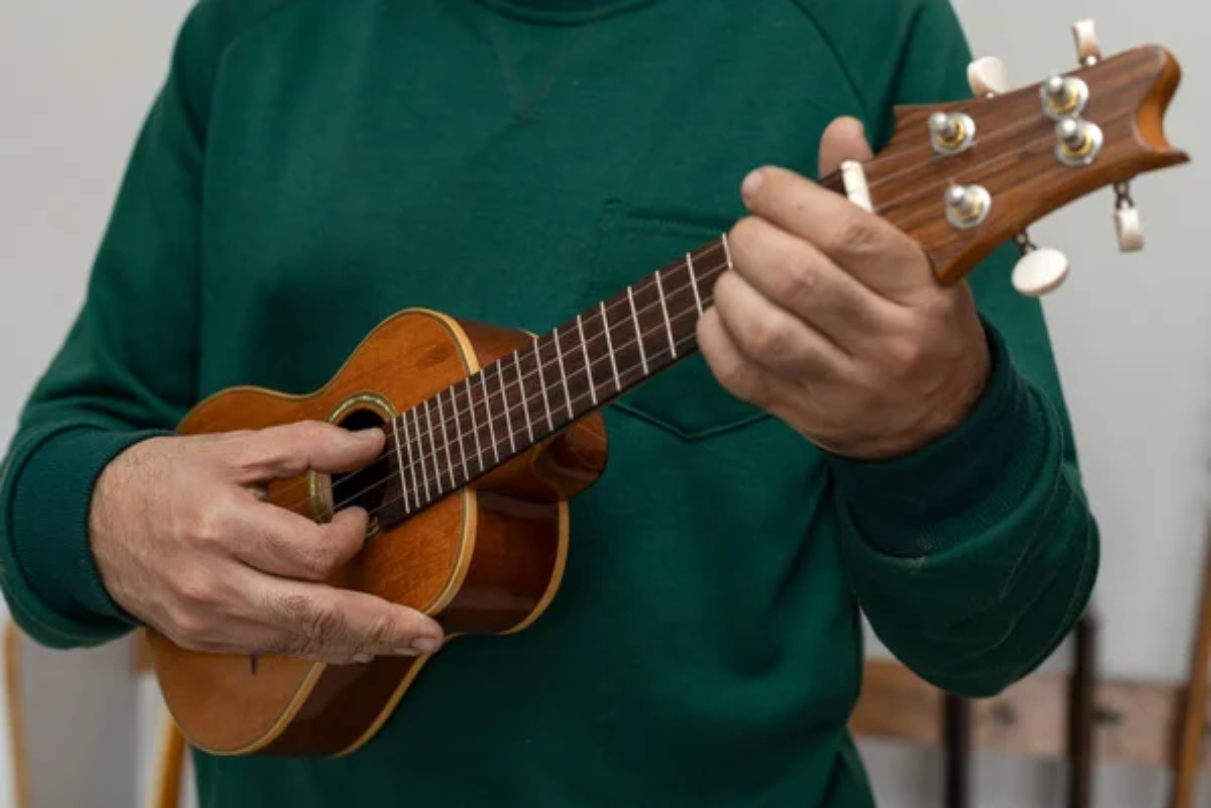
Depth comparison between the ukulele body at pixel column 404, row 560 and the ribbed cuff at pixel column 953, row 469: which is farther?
The ukulele body lies farther out.
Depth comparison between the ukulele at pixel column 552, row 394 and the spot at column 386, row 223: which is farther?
The spot at column 386, row 223 lies farther out.
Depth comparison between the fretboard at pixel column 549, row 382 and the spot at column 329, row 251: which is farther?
The spot at column 329, row 251 lies farther out.
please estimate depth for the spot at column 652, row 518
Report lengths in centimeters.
Looks like 85.9 centimeters.
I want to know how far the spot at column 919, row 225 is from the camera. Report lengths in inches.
Depth: 25.3 inches.
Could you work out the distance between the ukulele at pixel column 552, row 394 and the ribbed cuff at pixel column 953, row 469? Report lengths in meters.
Roughly 0.177 meters in a straight line.
